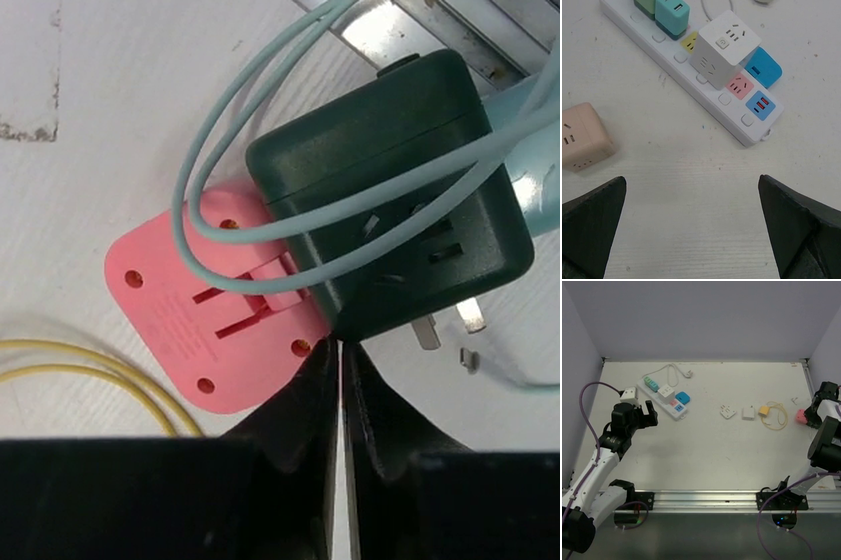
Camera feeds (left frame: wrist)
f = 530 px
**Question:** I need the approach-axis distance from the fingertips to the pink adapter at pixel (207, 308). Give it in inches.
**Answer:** Along the gripper's pointing direction, the pink adapter at pixel (207, 308) lies ahead of the fingertips by 0.5 inches.

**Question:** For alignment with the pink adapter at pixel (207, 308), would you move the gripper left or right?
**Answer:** To center on the pink adapter at pixel (207, 308), the arm must translate left.

